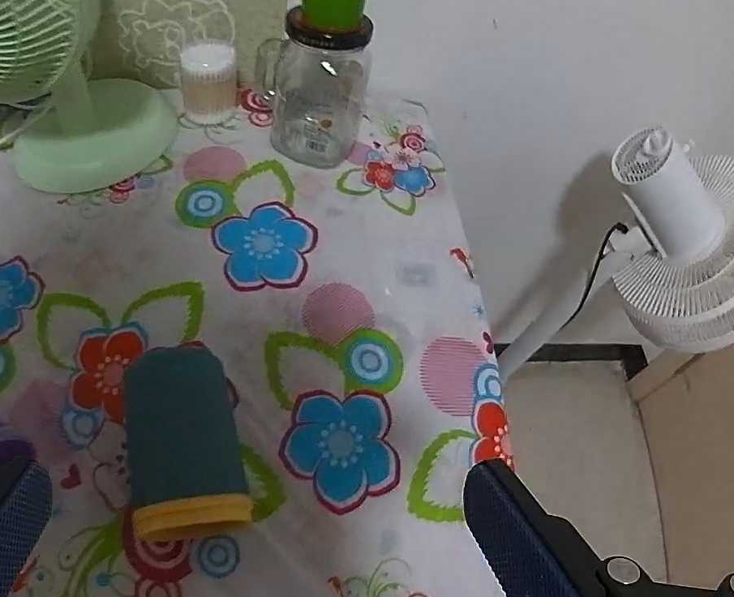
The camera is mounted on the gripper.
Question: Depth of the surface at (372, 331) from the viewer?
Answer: 14.6 in.

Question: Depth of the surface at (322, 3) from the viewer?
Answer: 13.2 in.

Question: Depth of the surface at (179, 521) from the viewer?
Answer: 8.7 in.

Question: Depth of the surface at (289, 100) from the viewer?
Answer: 15.7 in.

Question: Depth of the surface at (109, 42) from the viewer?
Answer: 17.2 in.

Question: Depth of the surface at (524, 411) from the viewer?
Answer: 47.2 in.

